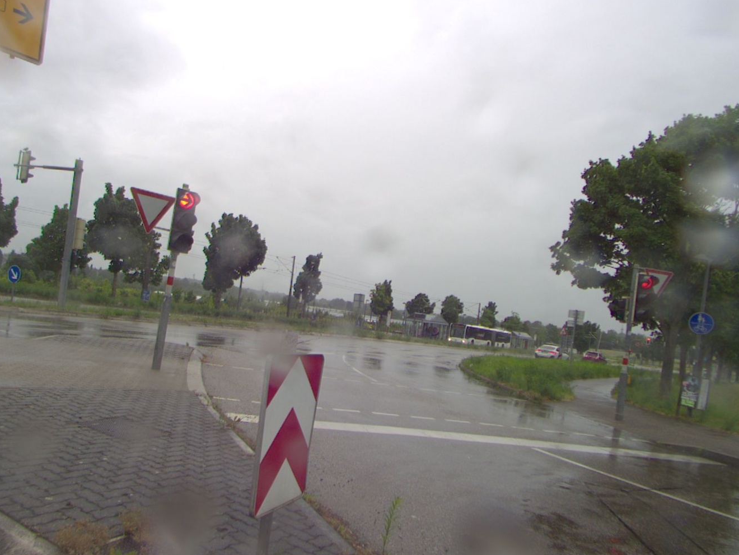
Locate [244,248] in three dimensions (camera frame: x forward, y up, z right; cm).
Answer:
(4883, 252, -1127)

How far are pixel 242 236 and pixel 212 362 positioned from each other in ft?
123

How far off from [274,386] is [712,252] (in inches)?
672

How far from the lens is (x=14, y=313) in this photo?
17691 mm

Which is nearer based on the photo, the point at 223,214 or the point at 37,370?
the point at 37,370

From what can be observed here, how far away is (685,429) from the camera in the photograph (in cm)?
1359

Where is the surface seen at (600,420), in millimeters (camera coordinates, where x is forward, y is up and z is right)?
(13676, -3319, 5528)

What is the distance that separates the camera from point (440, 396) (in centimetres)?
1316

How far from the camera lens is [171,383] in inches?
348

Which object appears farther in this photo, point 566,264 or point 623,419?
point 566,264

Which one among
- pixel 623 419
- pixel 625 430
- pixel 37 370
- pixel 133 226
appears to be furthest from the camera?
pixel 133 226

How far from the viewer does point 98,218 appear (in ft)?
135

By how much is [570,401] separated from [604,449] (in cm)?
713

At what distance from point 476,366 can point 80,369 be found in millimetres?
16473

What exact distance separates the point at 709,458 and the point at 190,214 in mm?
10428

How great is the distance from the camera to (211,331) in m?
22.6

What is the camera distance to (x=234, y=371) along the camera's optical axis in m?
12.0

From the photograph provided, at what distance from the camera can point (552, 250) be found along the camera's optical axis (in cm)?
2186

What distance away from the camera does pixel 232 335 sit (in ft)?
73.2

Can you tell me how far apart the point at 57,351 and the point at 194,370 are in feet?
8.72

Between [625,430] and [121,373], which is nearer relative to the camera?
[121,373]

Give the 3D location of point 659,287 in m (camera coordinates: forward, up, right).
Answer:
(14.17, -0.26, 7.03)

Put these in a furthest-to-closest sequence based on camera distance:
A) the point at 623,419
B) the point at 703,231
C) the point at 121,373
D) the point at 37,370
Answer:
the point at 703,231
the point at 623,419
the point at 121,373
the point at 37,370
